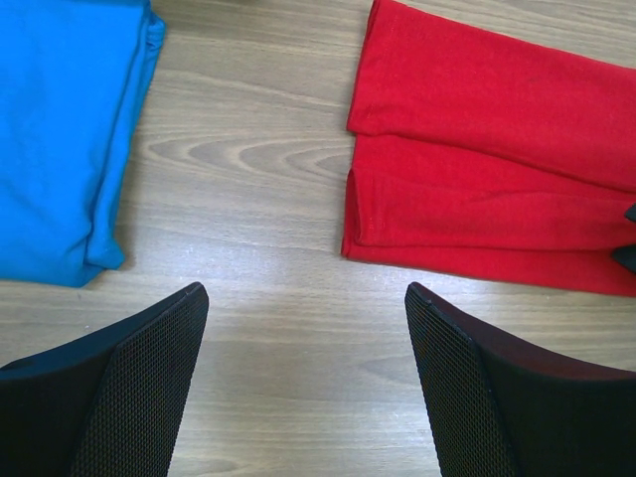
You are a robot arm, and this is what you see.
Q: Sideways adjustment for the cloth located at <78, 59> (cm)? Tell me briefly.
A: About 15.3 centimeters left.
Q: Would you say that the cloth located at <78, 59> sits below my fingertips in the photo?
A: No.
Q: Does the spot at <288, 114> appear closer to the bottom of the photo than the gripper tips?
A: No.
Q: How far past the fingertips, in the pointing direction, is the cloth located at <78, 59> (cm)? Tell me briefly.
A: Something like 17.4 centimeters.
